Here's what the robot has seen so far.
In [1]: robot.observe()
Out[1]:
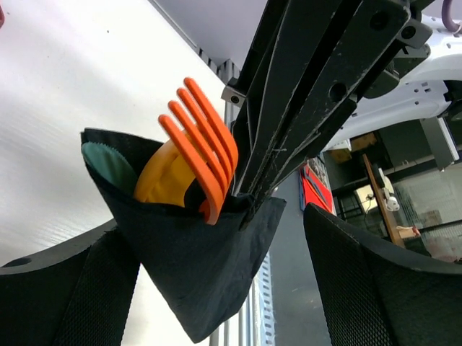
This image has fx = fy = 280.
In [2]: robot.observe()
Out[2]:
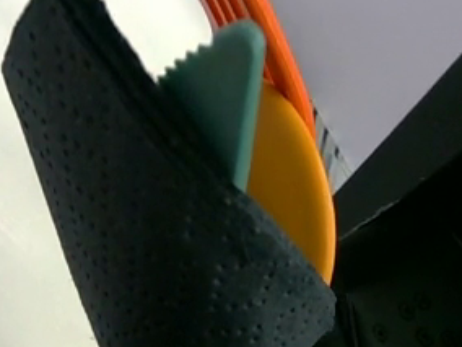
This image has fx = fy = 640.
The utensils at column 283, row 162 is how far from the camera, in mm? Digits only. 81
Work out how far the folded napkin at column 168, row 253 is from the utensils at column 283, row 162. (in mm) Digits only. 23
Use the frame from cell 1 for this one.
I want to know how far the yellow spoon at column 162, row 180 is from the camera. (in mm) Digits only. 82
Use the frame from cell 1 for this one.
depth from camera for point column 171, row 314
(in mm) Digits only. 295
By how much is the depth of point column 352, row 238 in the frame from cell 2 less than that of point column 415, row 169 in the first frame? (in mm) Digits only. 3981
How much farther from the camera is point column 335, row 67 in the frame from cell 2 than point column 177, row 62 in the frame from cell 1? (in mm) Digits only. 243
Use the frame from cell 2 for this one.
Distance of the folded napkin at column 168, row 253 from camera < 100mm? Yes
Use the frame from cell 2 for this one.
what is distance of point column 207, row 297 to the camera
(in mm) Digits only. 66
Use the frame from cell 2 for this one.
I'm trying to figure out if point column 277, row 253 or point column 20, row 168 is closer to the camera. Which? point column 277, row 253
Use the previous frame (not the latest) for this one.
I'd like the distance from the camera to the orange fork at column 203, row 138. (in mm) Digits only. 75
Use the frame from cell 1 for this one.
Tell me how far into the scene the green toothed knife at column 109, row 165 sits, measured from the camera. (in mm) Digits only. 75
